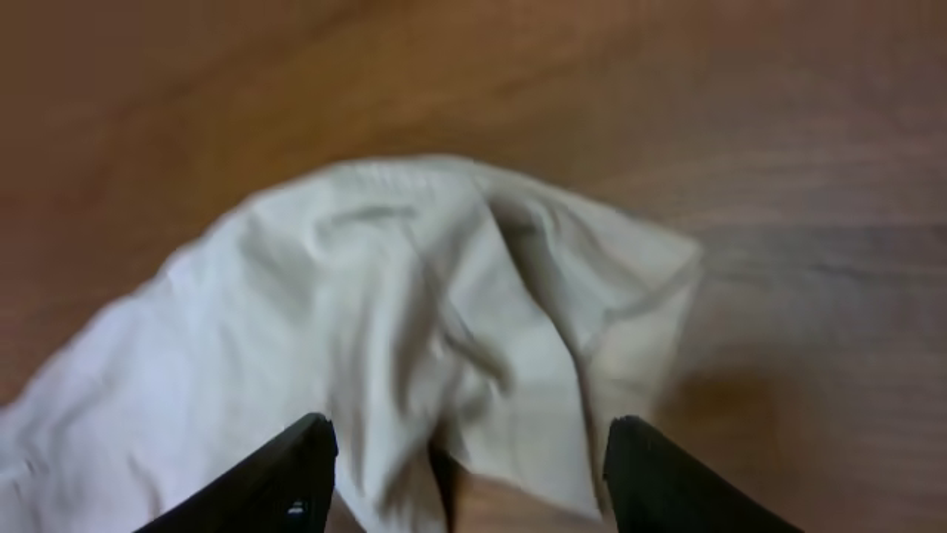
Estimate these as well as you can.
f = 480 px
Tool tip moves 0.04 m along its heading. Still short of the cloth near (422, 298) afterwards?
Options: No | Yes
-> Yes
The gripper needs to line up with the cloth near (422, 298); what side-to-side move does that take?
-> left 0.6 in
